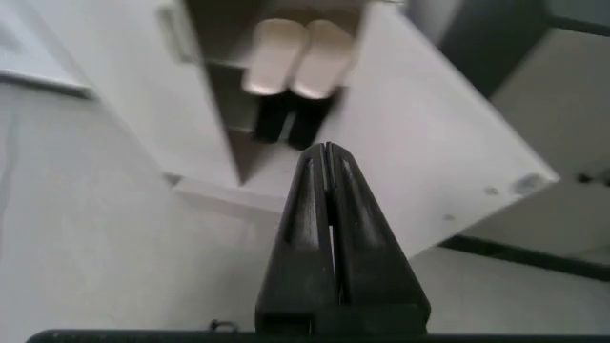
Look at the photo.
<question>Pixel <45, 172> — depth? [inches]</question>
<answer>51.6 in</answer>
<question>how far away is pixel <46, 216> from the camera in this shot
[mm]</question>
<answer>1220 mm</answer>
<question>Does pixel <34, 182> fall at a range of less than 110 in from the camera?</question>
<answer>yes</answer>
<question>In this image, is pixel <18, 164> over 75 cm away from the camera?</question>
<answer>yes</answer>
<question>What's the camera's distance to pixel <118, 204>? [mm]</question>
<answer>1242 mm</answer>
